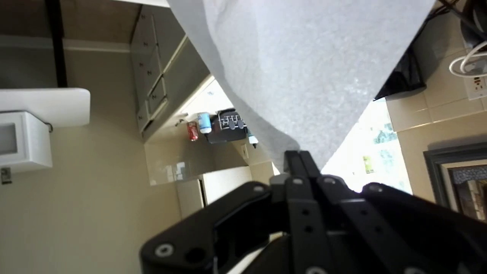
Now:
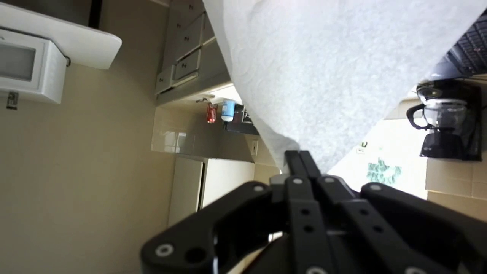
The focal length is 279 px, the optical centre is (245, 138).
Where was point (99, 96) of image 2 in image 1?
[87, 150]
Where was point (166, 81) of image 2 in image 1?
[144, 117]
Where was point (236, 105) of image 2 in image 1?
[210, 116]
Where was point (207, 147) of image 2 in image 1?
[203, 167]
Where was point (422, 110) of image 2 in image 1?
hidden
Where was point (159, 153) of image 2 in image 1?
[159, 185]
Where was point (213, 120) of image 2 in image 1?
[196, 137]
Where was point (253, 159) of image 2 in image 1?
[247, 162]
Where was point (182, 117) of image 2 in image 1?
[171, 147]
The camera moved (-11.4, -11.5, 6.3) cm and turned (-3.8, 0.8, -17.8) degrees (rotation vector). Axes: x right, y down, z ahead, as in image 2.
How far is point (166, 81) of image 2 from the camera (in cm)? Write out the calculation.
In image 1: (144, 117)
Lens distortion: small
Corrected for the turn = (144, 117) rotated by (3.8, -0.8, 17.8) degrees = (153, 67)
Shift in y = 67 − 81 = -14 px
Pixels from centre = 67 − 138 = -71 px
Depth = (focal length × move down − pixels from centre × move ahead) ÷ shift = (279 × (-11.5) − (-71) × 6.3) ÷ (-14) = (-3208.5 − (-447.3)) ÷ (-14) = -2761.2 ÷ (-14) = 197.2 cm
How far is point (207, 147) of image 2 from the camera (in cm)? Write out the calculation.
In image 1: (203, 167)
Lens distortion: small
Corrected for the turn = (203, 167) rotated by (3.8, -0.8, 17.8) degrees = (195, 134)
Shift in y = 134 − 147 = -13 px
Pixels from centre = 134 − 138 = -4 px
Depth = (focal length × move down − pixels from centre × move ahead) ÷ shift = (279 × (-11.5) − (-4) × 6.3) ÷ (-13) = (-3208.5 − (-25.2)) ÷ (-13) = -3183.3 ÷ (-13) = 244.9 cm
